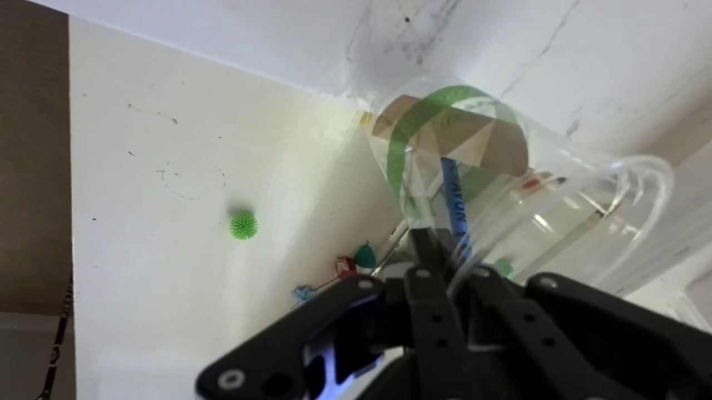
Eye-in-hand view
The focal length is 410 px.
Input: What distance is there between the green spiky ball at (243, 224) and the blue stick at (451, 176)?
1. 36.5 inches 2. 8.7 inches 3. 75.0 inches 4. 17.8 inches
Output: 4
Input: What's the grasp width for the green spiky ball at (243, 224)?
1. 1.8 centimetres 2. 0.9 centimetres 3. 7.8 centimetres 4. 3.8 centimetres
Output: 4
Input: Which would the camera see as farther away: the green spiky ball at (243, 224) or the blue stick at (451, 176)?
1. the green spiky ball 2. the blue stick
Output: 1
